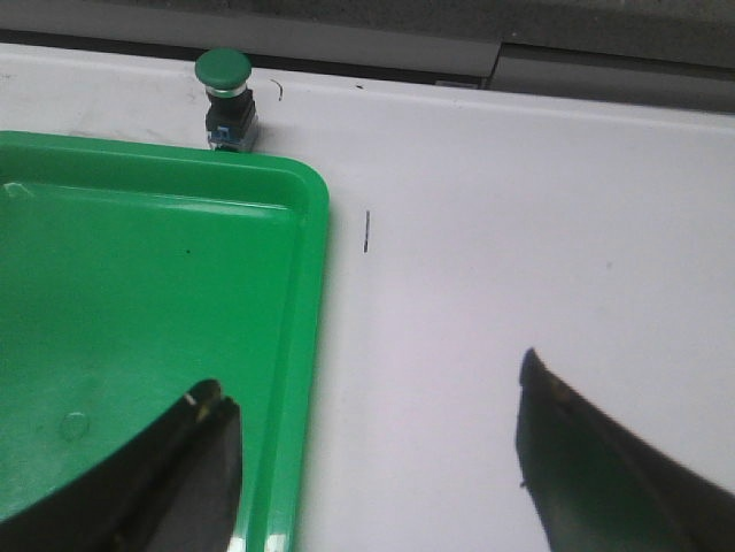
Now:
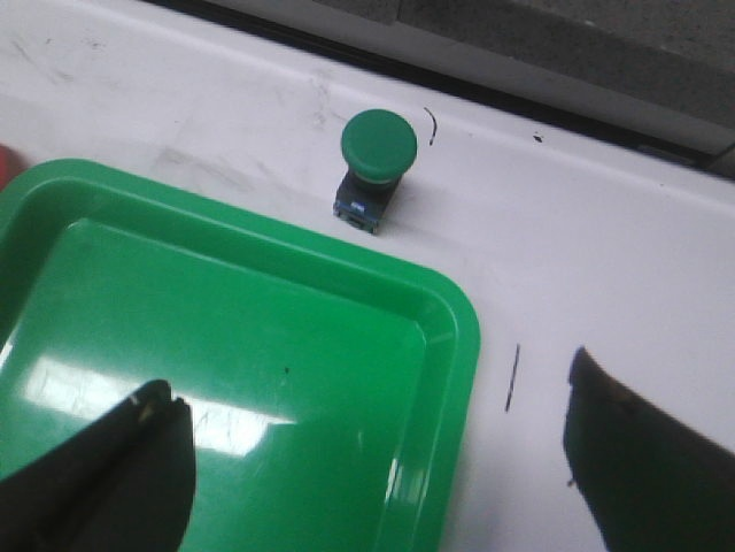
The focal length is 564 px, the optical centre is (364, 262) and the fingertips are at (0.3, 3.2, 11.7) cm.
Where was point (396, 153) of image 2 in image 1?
[235, 69]
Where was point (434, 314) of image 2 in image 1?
[296, 193]
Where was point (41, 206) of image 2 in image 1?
out of view
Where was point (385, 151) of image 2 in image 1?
[227, 69]
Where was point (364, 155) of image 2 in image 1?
[212, 73]
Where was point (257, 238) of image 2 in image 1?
[149, 159]
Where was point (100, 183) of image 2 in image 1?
[18, 142]
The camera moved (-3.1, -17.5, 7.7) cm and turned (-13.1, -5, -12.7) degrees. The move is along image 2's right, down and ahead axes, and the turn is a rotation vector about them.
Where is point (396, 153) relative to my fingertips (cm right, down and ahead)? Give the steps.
In image 1: (235, 69)
Lens distortion: small
With the camera's turn undone = (235, 69) rotated by (13.1, 5, 12.7) degrees = (339, -107)
Parallax in y = -107 - 153 = -260 px
Pixels from centre = -107 - 262 = -369 px
Depth = (focal length × move down - pixels from centre × move ahead) / parallax = (564 × (-17.5) - (-369) × 7.7) / (-260) = (-9870 - (-2841.3)) / (-260) = -7028.7 / (-260) = 27.0 cm
Right of the camera = (x - centre x) × depth / focal length = (396 - 364) × 27.0 / 564 = 1.5 cm
Down from the camera = (y - centre y) × depth / focal length = (153 - 262) × 27.0 / 564 = -5.2 cm
From the fingertips = (right, down, depth) - fingertips = (1.5, -5.2, 27.0) - (0.3, 3.2, 11.7) = (1.2, -8.4, 15.3) cm
Would closing now pinch that exact spot? no
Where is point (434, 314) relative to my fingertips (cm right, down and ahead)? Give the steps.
In image 1: (296, 193)
Lens distortion: small
With the camera's turn undone = (296, 193) rotated by (13.1, 5, 12.7) degrees = (375, 49)
Parallax in y = 49 - 314 = -265 px
Pixels from centre = 49 - 262 = -213 px
Depth = (focal length × move down - pixels from centre × move ahead) / parallax = (564 × (-17.5) - (-213) × 7.7) / (-265) = (-9870 - (-1640.1)) / (-265) = -8229.9 / (-265) = 31.1 cm
Right of the camera = (x - centre x) × depth / focal length = (434 - 364) × 31.1 / 564 = 3.9 cm
Down from the camera = (y - centre y) × depth / focal length = (314 - 262) × 31.1 / 564 = 2.9 cm
From the fingertips = (right, down, depth) - fingertips = (3.9, 2.9, 31.1) - (0.3, 3.2, 11.7) = (3.6, -0.3, 19.4) cm
Would closing now pinch that exact spot? no
